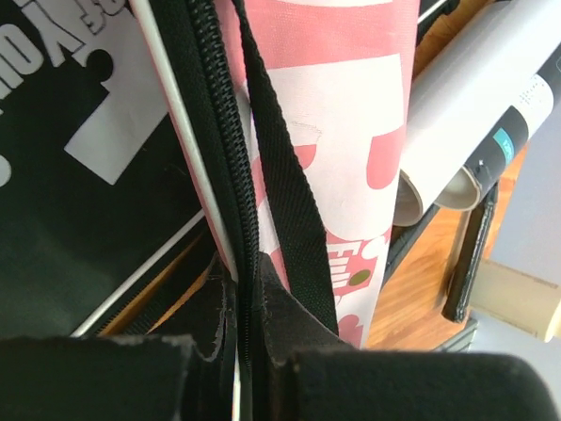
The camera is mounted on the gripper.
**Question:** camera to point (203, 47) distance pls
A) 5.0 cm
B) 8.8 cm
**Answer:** B

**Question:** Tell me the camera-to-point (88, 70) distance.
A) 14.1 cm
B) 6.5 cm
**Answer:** A

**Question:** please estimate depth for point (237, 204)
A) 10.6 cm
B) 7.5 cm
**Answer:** A

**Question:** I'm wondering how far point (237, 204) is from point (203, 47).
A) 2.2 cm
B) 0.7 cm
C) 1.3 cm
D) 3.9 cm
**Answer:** D

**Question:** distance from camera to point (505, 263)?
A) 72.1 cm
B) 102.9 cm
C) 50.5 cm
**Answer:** A

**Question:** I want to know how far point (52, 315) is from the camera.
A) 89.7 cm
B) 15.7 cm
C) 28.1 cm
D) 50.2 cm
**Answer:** B

